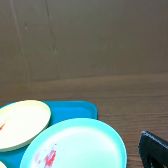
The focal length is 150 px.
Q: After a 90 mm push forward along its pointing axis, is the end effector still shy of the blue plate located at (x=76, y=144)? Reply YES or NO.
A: YES
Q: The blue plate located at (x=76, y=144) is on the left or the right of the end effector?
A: I'm going with right.
